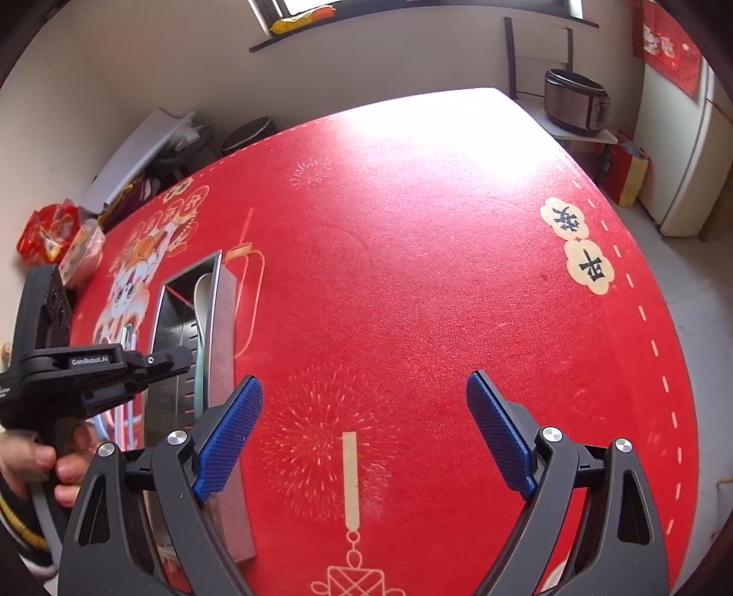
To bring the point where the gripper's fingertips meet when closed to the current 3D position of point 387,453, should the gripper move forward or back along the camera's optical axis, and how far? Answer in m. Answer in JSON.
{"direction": "forward", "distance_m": 0.036}

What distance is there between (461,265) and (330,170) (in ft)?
0.728

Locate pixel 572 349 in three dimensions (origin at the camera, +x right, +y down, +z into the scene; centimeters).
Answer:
(15.1, 3.2, 15.9)

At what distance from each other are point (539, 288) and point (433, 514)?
0.179 meters

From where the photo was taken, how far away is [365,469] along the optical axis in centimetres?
16.4

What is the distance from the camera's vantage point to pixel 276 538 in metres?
0.148

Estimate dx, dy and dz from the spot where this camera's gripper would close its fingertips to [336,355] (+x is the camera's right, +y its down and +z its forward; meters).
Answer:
(-0.020, 0.001, 0.081)

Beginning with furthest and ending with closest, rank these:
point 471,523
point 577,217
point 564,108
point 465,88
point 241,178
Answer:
point 465,88 → point 564,108 → point 241,178 → point 577,217 → point 471,523

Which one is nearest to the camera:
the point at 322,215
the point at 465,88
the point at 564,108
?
the point at 322,215

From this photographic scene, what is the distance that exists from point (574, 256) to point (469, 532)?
0.744 feet

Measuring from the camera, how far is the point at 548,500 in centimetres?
4.4

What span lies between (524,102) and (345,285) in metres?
1.315

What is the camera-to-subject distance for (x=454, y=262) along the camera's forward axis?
221 millimetres

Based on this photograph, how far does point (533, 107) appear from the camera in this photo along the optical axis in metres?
0.823

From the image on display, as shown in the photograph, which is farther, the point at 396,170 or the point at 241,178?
the point at 241,178

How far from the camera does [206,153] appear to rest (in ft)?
3.410

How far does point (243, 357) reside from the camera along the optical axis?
0.764 ft

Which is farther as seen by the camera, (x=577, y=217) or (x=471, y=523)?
(x=577, y=217)

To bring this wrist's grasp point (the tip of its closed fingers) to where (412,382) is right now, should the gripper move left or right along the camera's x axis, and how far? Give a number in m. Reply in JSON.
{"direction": "right", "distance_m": 0.034}

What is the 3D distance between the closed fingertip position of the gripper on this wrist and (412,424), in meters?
0.067

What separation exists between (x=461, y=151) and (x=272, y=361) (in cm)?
31.0

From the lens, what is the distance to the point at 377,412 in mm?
182

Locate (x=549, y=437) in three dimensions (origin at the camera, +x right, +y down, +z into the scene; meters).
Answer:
(0.057, 0.040, 0.065)

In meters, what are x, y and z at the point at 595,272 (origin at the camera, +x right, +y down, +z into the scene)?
(0.198, -0.027, 0.177)

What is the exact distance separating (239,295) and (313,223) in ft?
0.356

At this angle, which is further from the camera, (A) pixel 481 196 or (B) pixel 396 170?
(B) pixel 396 170

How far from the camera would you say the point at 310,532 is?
14.7 cm
